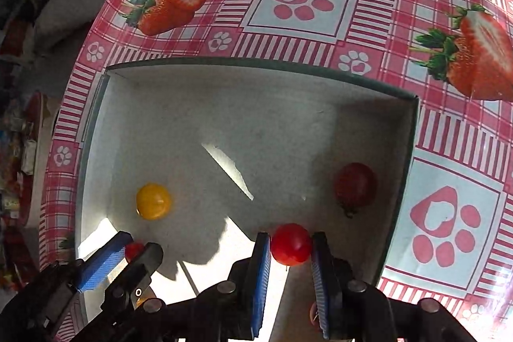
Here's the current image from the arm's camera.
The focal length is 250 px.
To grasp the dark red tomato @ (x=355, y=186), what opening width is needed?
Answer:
0.023 meters.
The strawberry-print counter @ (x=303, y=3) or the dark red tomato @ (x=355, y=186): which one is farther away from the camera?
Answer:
The strawberry-print counter.
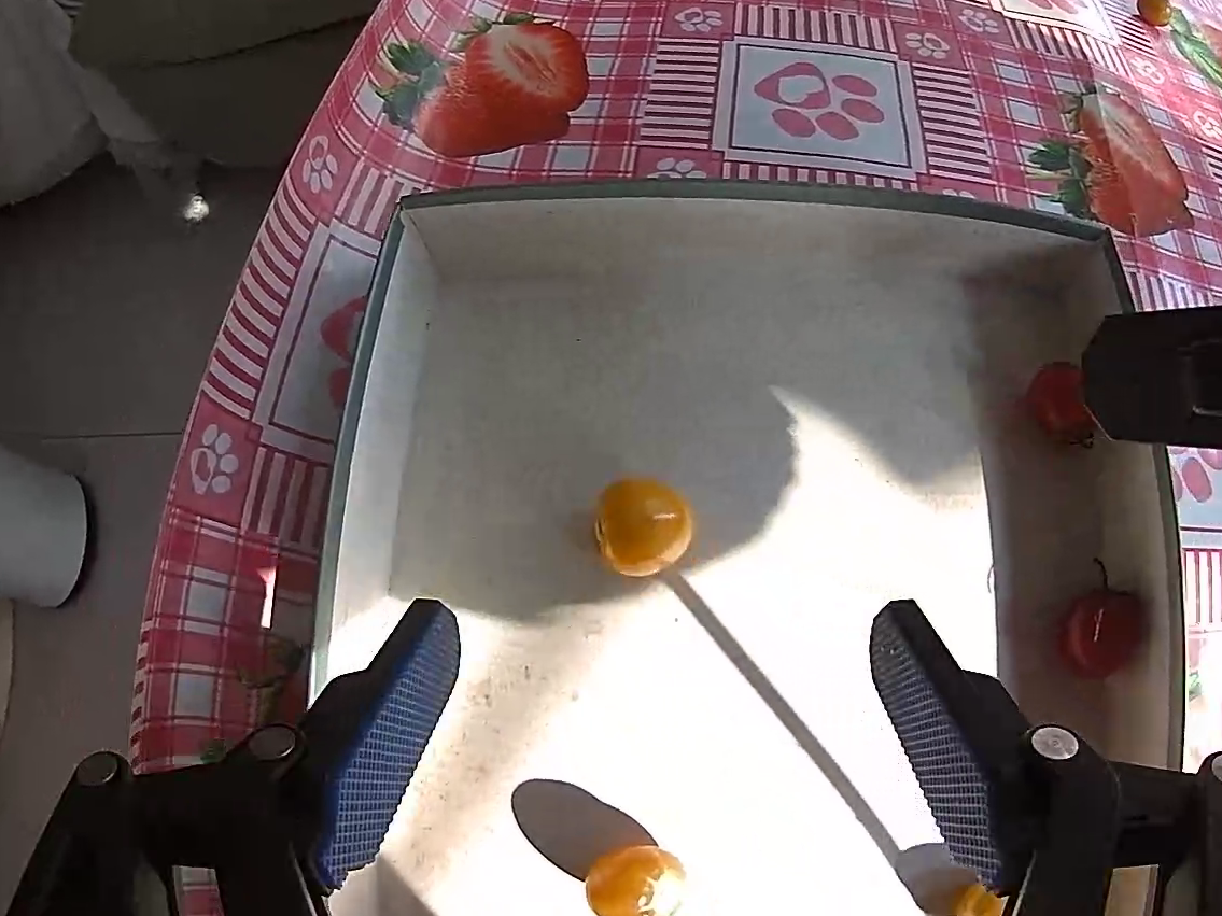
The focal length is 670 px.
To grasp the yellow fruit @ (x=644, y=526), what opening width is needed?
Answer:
0.023 meters.
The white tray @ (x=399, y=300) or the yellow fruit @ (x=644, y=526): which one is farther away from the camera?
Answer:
The white tray.
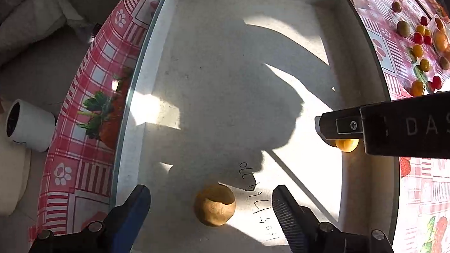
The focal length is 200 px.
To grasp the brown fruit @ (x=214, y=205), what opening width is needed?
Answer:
0.027 meters.
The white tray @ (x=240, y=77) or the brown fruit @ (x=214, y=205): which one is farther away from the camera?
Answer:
The white tray.
